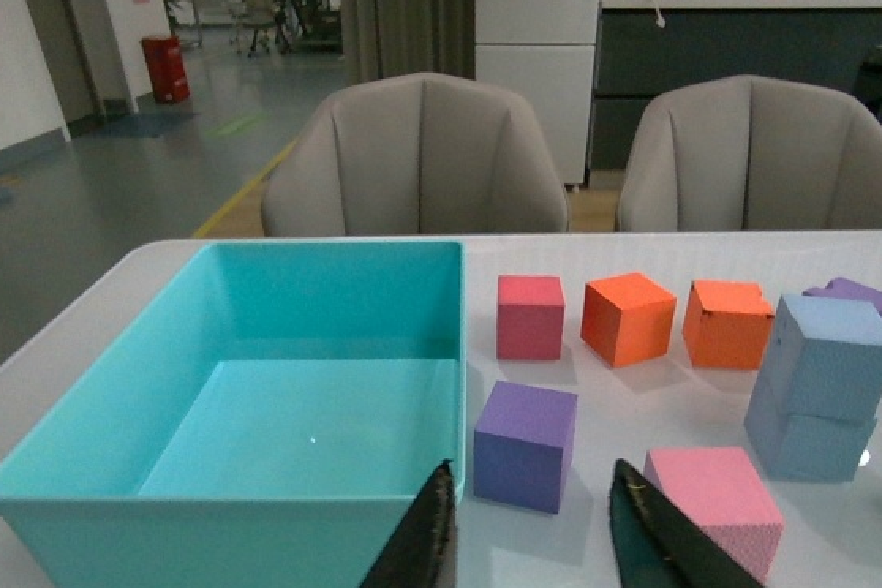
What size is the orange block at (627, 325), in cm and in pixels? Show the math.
Physical size ≈ 8.4 cm
Edges: (623, 364), (633, 274)
Size in pixels = sqrt((633 - 623)^2 + (364 - 274)^2) = 91 px
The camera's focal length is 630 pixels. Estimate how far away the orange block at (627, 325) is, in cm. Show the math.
Depth = focal length * physical size / size in pixels = 630 * 8.4 / 91 = 58.2 cm
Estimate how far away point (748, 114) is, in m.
0.960
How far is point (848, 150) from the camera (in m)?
0.932
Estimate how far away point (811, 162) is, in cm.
93.9
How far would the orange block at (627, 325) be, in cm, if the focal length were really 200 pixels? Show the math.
Depth = focal length * physical size / size in pixels = 200 * 8.4 / 91 = 18.5 cm
